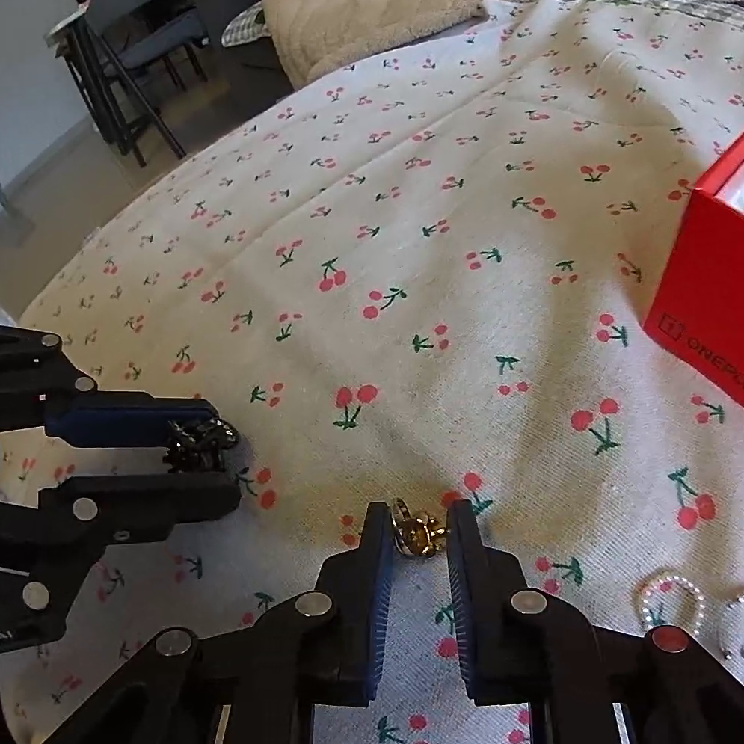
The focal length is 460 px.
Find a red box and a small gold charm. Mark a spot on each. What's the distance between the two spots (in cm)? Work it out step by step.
Red box: at (741, 306), depth ≈ 9.9 cm
Small gold charm: at (421, 535), depth ≈ 11.9 cm
Gap in the image plane ≈ 10.4 cm
Depth gap = 11.9 - 9.9 = 2.0 cm
Straight-line distance = √(gap in the image plane² + depth gap²) = √(10.4² + 2.0²) = 10.6 cm
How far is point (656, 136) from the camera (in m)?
0.18
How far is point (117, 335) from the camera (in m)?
0.22
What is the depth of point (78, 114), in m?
2.00
